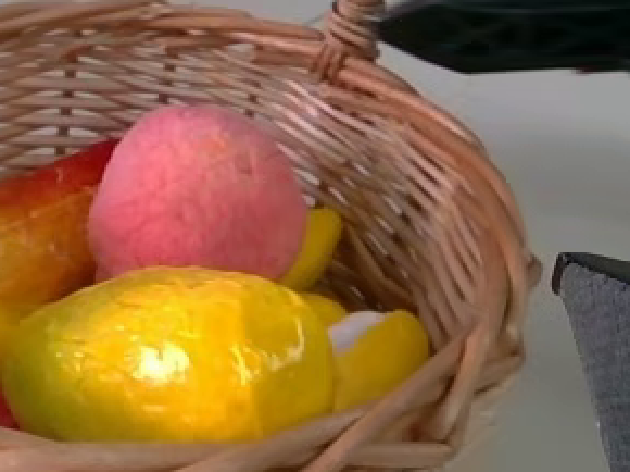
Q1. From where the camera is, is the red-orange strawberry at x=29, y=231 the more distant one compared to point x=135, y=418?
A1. yes

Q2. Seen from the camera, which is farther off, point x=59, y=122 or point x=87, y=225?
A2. point x=59, y=122

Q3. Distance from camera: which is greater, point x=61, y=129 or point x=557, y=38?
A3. point x=61, y=129

